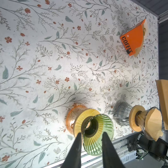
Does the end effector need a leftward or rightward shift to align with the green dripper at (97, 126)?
right
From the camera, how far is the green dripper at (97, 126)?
296 mm
